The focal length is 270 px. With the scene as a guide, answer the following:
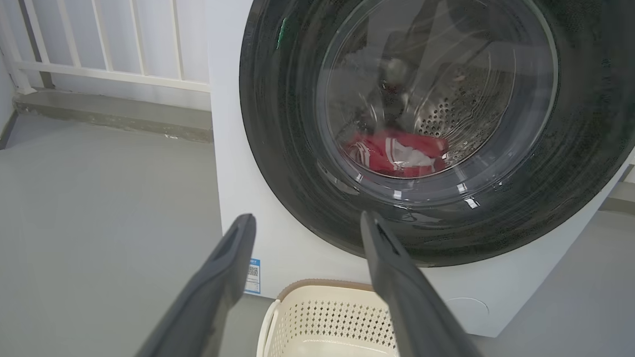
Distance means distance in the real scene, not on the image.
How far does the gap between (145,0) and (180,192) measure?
2.261 feet

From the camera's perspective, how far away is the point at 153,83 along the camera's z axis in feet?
3.40

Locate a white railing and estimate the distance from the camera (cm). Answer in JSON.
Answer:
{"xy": [100, 33], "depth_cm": 96.3}

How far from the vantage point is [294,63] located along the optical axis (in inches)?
12.34

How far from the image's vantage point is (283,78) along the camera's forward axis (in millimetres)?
317

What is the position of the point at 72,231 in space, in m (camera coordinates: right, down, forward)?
(-0.602, 0.131, 0.641)

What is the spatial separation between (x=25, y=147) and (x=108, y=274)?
0.81m

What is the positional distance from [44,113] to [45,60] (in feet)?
0.73

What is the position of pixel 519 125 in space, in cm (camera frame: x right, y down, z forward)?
(26.2, -6.9, 34.3)

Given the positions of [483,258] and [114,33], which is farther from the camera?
[114,33]

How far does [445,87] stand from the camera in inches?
14.32

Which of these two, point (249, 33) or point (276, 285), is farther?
point (276, 285)

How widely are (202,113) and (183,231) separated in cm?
62.2

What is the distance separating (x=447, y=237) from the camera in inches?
14.92

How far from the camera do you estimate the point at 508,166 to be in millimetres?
360

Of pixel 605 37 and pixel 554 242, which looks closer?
pixel 605 37

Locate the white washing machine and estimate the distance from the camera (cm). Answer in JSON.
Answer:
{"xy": [228, 162], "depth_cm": 39.6}

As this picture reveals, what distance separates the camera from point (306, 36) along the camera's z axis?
0.30 metres

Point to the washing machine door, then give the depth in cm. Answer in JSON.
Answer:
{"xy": [284, 145], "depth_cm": 35.0}

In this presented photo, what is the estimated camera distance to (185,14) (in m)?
0.91
